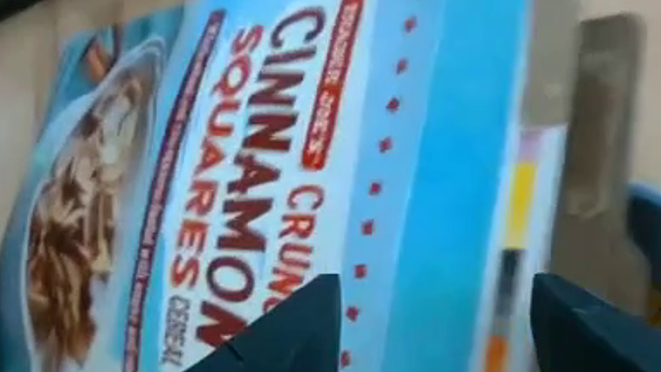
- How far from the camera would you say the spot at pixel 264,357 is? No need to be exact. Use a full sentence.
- From where the picture was taken, the spot at pixel 264,357 is about 7 cm away.
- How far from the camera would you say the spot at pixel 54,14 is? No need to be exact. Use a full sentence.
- From where the picture was taken, the spot at pixel 54,14 is about 45 cm away.
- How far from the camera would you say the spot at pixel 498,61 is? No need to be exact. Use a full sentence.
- From where the picture was taken, the spot at pixel 498,61 is about 12 cm away.
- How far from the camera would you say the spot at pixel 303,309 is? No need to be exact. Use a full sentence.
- From where the picture was taken, the spot at pixel 303,309 is about 9 cm away.
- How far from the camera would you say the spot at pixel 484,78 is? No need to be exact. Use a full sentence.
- From where the picture was taken, the spot at pixel 484,78 is about 12 cm away.
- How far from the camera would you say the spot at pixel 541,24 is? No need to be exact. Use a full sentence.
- From where the picture was taken, the spot at pixel 541,24 is about 12 cm away.
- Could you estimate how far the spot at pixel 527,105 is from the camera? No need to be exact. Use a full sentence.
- The distance from the camera to the spot at pixel 527,105 is 12 cm.
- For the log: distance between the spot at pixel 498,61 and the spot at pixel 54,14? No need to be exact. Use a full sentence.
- distance from the spot at pixel 498,61 to the spot at pixel 54,14 is roughly 42 cm
